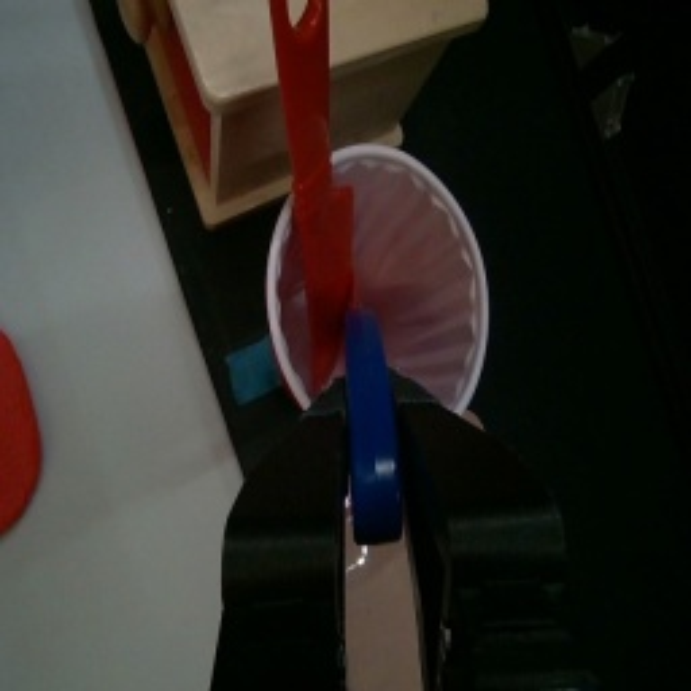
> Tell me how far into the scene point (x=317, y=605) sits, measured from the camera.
Roughly 72 millimetres
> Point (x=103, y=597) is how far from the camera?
Roughly 213 millimetres
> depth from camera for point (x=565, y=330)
Roughly 345 millimetres
